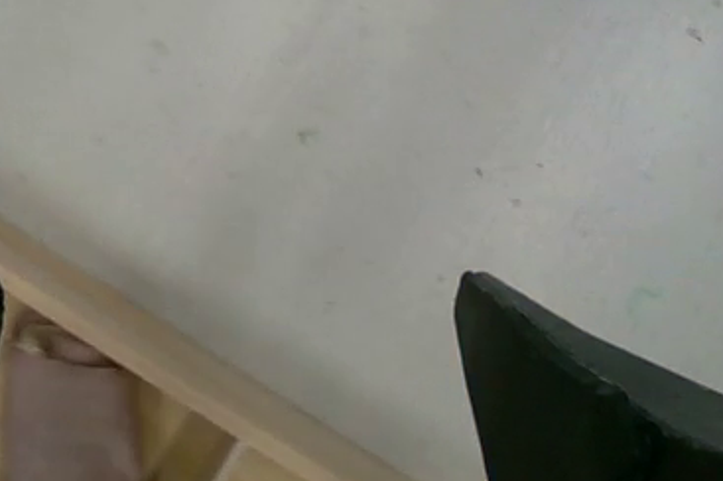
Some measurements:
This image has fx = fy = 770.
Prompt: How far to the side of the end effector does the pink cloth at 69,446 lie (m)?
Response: 0.063 metres left, more or less.

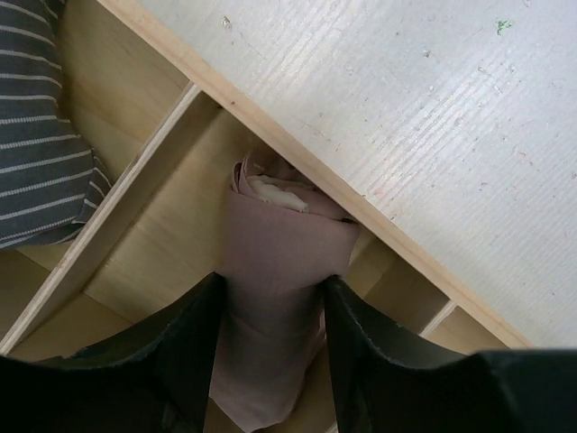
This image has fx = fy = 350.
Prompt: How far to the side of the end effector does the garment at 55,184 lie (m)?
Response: 0.066 metres left, more or less.

